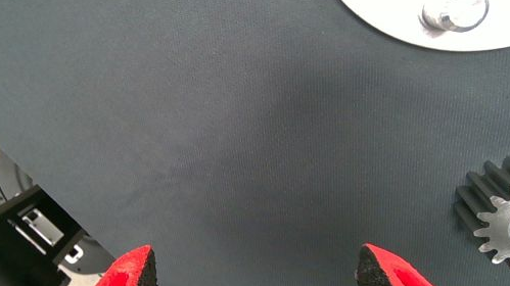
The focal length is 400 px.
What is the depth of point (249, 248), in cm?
21.2
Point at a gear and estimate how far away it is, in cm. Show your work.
Pixel: (503, 204)
Edge pixels: (501, 169), (501, 261)
Size in the image = 261 - 169 = 92 px
Real size: about 3.9 cm
Depth = focal length * real size / size in the image = 400 * 3.9 / 92 = 17.0 cm
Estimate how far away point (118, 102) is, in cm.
19.4
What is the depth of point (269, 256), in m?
0.212
